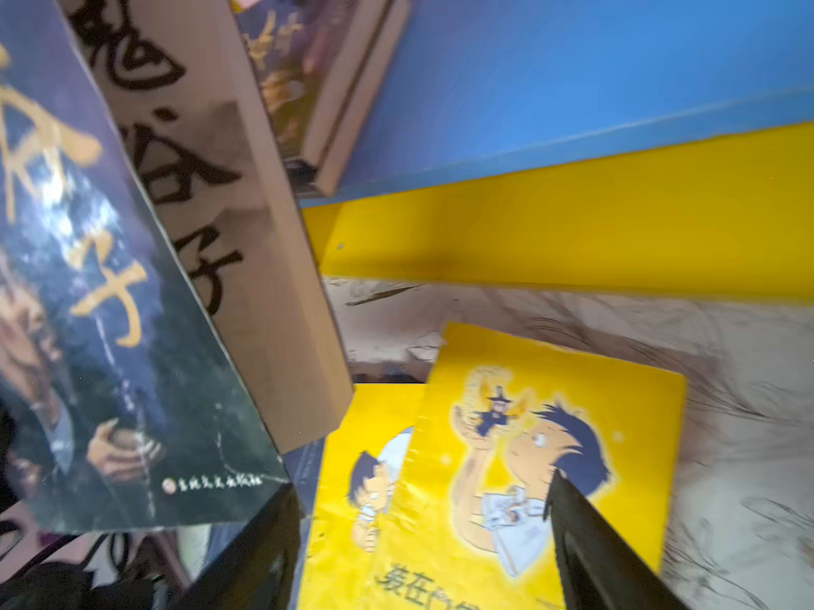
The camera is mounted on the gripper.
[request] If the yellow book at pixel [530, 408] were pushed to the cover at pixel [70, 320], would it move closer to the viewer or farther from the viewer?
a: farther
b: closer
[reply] b
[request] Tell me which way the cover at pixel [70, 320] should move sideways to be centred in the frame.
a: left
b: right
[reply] b
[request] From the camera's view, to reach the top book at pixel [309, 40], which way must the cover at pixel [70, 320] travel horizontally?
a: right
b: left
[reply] a
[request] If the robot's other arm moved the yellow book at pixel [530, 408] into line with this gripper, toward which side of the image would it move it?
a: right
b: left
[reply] b
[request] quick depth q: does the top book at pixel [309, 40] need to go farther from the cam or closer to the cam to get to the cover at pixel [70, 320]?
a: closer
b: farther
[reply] a
